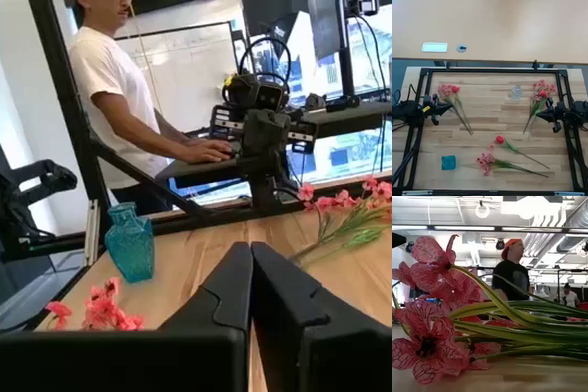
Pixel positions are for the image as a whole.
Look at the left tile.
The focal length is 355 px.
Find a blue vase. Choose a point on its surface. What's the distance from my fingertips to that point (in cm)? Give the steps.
Where the fingertips would meet: at (254, 257), depth ≈ 10.9 cm
Blue vase: at (130, 245), depth ≈ 57.1 cm
Ahead = object depth - fingertip depth = 57.1 - 10.9 = 46.2 cm
Right of the fingertips ≈ -15.6 cm
Down from the fingertips ≈ 6.0 cm
Distance = √(ahead² + right² + down²) = √(46.2² + (-15.6)² + 6.0²) = 49.1 cm
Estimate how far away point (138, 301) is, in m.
0.526
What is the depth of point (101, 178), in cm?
77.5
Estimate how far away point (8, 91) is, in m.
3.182
